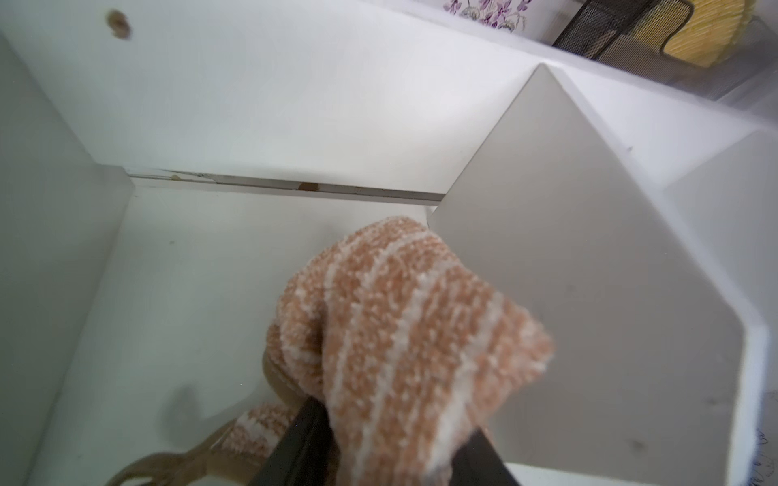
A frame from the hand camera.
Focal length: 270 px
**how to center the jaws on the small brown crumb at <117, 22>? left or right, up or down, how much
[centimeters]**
About 7.9 cm left and 10.5 cm up.

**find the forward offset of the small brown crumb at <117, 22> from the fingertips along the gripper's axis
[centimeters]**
3.6 cm forward.

